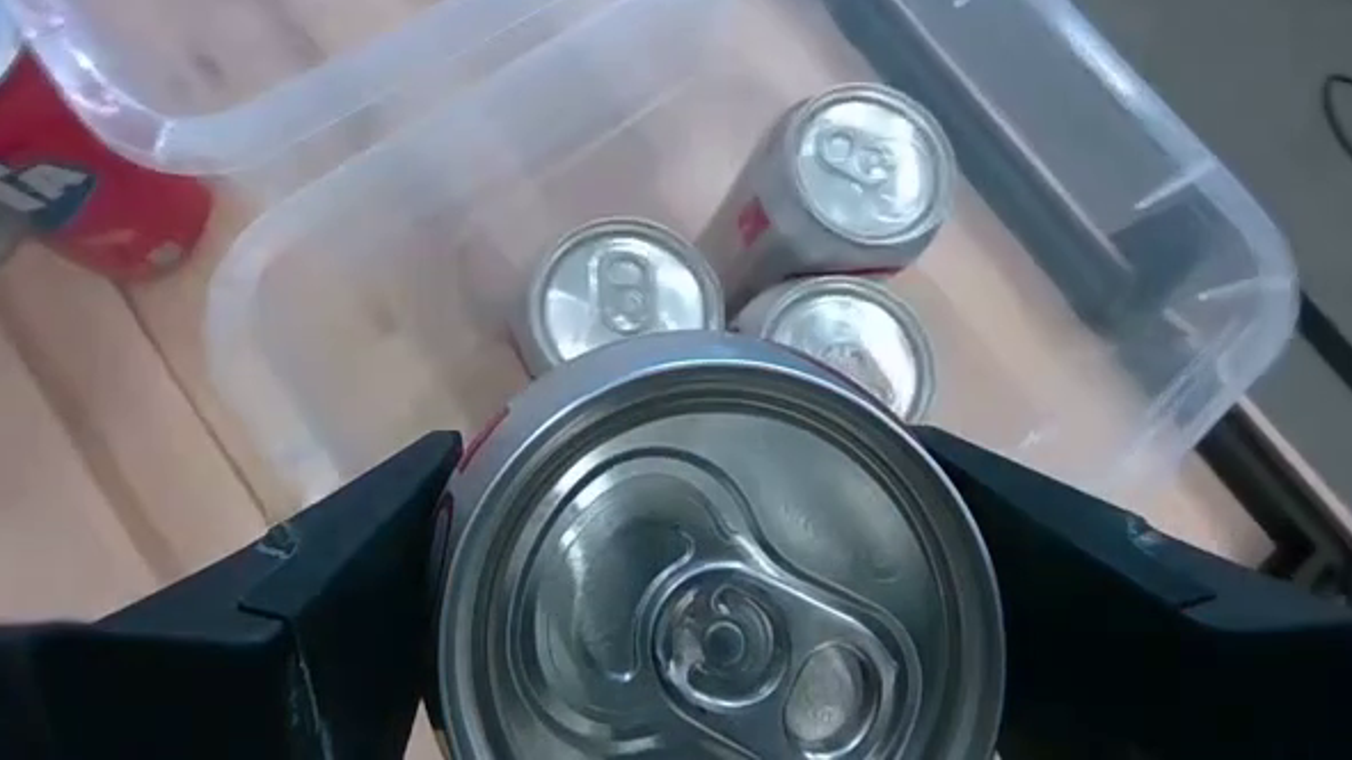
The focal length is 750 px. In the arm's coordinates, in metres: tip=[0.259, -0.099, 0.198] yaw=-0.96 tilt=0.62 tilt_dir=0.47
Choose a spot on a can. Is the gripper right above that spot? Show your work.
Can: at (714, 587)
Going straight down, the gripper lands at: (696, 472)
Offset right in the picture: about -0.002 m
Offset up in the picture: about -0.015 m
Picture right, in the arm's axes = (cos(yaw), sin(yaw)) = (cos(-0.96), sin(-0.96)) = (0.574, -0.819)
Picture up, in the arm's axes = (-sin(yaw), cos(yaw)) = (0.819, 0.574)
Move = offset right * picture right + offset up * picture up = -0.002 * (0.574, -0.819) + (-0.015) * (0.819, 0.574) = (-0.013, -0.007) m
Target = tip + move = (0.259, -0.099) + (-0.013, -0.007) = (0.246, -0.106) m
Distance to move = sqrt((-0.013)^2 + (-0.007)^2) = 0.015 m
Lined up (within 0.02 m)? 0.015 < 0.02, so yes
